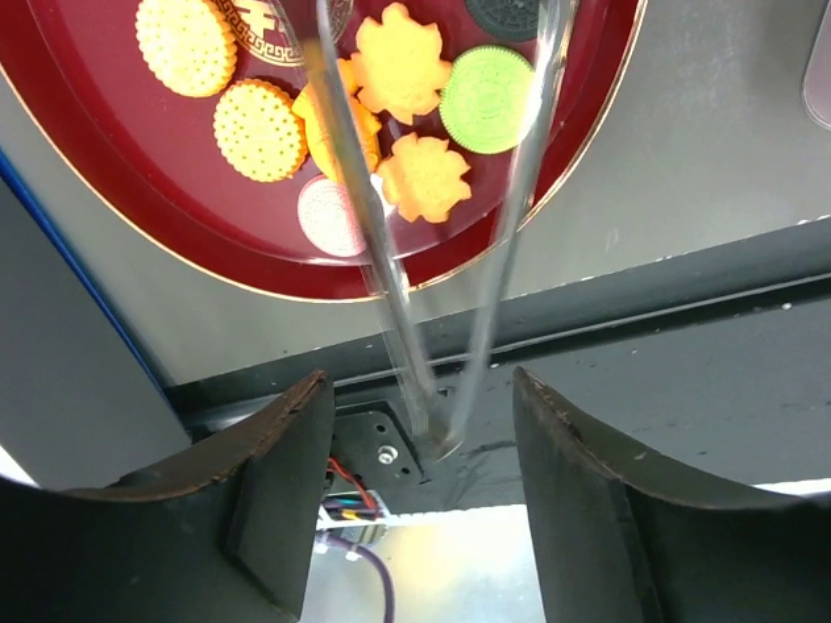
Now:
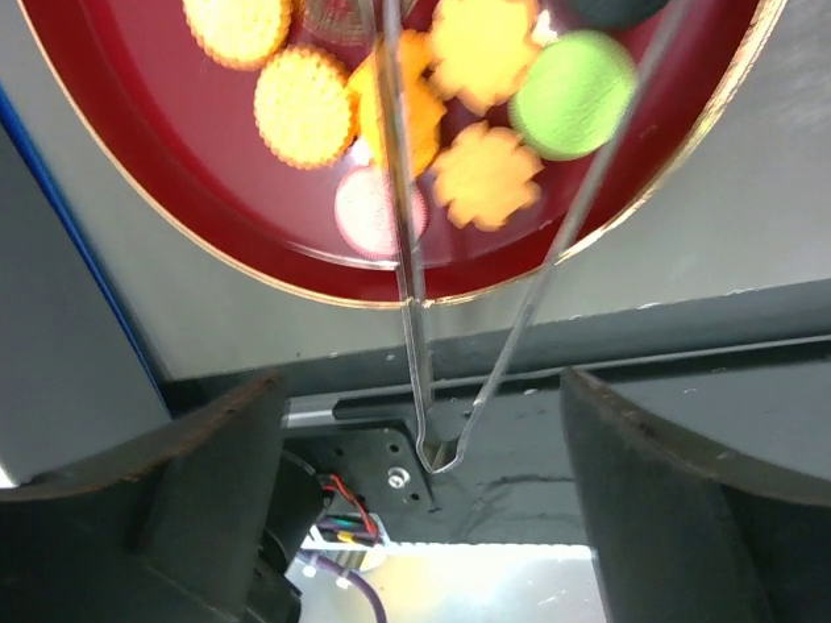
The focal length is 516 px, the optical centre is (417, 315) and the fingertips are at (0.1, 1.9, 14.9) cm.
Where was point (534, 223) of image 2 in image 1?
[474, 214]
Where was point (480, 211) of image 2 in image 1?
[424, 208]
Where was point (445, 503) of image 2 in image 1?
[434, 474]
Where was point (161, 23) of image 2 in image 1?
[126, 70]
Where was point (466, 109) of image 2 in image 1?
[397, 122]
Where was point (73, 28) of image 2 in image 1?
[46, 79]
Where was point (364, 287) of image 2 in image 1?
[333, 286]
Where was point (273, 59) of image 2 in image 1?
[225, 95]
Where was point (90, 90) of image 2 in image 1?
[64, 127]
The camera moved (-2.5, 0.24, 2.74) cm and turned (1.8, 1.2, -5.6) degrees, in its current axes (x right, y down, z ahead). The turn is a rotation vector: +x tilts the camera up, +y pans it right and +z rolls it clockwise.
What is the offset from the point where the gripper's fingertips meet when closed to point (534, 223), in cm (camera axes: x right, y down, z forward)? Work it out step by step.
Same point in image 1: (474, 214)
Lens distortion: small
Without the rotation = (474, 214) rotated by (-1.8, -1.2, 5.6) degrees = (472, 236)
Parallax in x = 472 - 534 = -62 px
Pixels from centre = 472 - 417 = 55 px
Depth = (focal length · move right - pixels from centre · move ahead) / parallax = (516 · (-2.5) - 55 · 2.74) / (-62) = (-1290 - 150.7) / (-62) = -1440.7 / (-62) = 23.2 cm
Right of the camera = (x - centre x) · depth / focal length = (534 - 417) · 23.2 / 516 = 5.3 cm
Down from the camera = (y - centre y) · depth / focal length = (223 - 315) · 23.2 / 516 = -4.1 cm
From the fingertips = (right, down, depth) - fingertips = (5.3, -4.1, 23.2) - (0.1, 1.9, 14.9) = (5.2, -6.0, 8.3) cm
Would the fingertips close on that exact spot? no
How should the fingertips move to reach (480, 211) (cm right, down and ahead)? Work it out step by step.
Same point in image 1: (424, 208)
Lens distortion: small
Without the rotation = (424, 208) rotated by (-1.8, -1.2, 5.6) degrees = (423, 225)
Parallax in x = 423 - 480 = -57 px
Pixels from centre = 423 - 417 = 6 px
Depth = (focal length · move right - pixels from centre · move ahead) / parallax = (516 · (-2.5) - 6 · 2.74) / (-57) = (-1290 - 16.44) / (-57) = -1306.44 / (-57) = 22.9 cm
Right of the camera = (x - centre x) · depth / focal length = (480 - 417) · 22.9 / 516 = 2.8 cm
Down from the camera = (y - centre y) · depth / focal length = (211 - 315) · 22.9 / 516 = -4.6 cm
From the fingertips = (right, down, depth) - fingertips = (2.8, -4.6, 22.9) - (0.1, 1.9, 14.9) = (2.7, -6.5, 8.0) cm
Would the fingertips close on that exact spot? no
